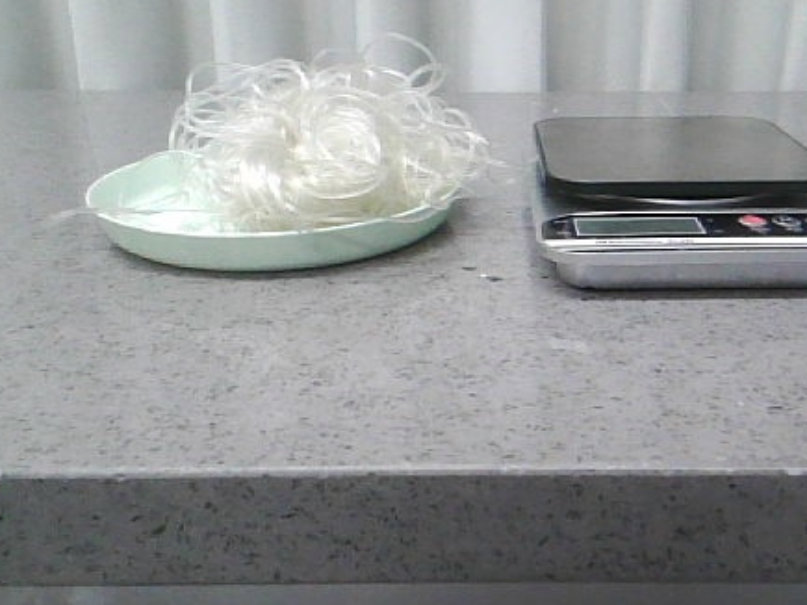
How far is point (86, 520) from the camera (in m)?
0.262
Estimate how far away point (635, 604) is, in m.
0.298
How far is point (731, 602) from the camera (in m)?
0.299
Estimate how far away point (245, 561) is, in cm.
26.9
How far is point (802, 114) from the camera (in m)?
0.852
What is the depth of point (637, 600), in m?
0.297
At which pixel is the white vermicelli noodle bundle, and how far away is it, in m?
(364, 132), 0.396 m
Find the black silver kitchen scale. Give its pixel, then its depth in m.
(629, 203), 0.420 m
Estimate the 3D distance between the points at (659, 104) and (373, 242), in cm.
51.5
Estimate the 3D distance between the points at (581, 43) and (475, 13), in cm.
11.9
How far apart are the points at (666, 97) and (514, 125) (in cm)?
14.3
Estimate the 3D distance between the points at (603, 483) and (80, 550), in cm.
15.4
